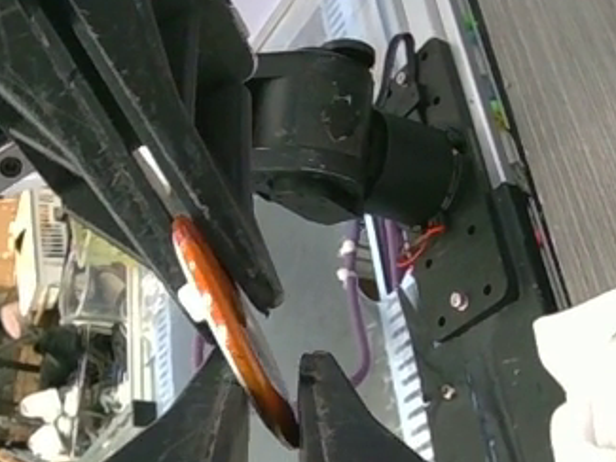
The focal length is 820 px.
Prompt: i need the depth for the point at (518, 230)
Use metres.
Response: about 0.459 m

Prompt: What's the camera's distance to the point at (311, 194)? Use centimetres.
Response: about 43.9 cm

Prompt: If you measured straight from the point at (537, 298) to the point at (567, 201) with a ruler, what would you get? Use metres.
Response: about 0.053 m

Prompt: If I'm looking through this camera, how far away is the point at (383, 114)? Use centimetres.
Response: about 47.7 cm

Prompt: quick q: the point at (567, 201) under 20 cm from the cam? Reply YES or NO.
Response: NO

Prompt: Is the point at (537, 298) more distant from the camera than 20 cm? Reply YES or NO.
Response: YES

